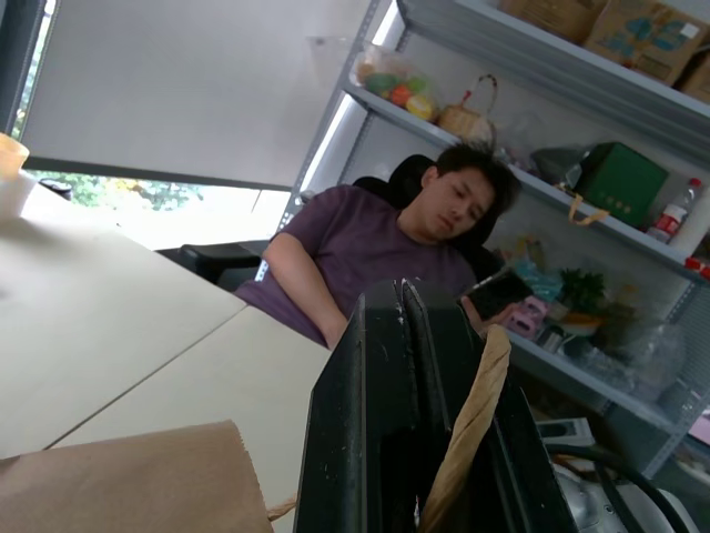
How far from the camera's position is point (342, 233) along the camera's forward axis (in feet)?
3.399

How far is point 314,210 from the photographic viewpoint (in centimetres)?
104.9

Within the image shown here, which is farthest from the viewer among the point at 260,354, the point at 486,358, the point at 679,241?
the point at 679,241

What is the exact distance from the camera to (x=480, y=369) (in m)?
0.064

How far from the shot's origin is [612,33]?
1.254 m

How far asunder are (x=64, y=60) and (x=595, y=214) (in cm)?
139.4

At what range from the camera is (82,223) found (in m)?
0.620

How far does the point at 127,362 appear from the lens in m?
0.413

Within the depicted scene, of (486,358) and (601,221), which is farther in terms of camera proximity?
(601,221)

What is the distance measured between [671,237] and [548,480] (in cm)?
159.1

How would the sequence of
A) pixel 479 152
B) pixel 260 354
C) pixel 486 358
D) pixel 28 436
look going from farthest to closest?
pixel 479 152 > pixel 260 354 > pixel 28 436 > pixel 486 358

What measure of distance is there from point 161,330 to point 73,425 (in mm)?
169

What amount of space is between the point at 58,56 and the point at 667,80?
1503mm

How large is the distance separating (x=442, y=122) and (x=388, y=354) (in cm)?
150.6

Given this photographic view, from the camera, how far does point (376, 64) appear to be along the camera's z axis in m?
1.482

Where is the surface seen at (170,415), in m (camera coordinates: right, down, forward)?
(-0.160, 0.130, 0.379)

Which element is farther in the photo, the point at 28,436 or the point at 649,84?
the point at 649,84

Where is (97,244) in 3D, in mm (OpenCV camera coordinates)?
(-346, -30, 586)

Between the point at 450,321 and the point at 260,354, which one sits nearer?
the point at 450,321

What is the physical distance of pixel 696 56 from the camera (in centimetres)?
122.9

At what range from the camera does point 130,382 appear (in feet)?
1.281

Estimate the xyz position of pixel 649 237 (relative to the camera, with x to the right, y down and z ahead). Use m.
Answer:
(0.887, -0.090, 1.298)
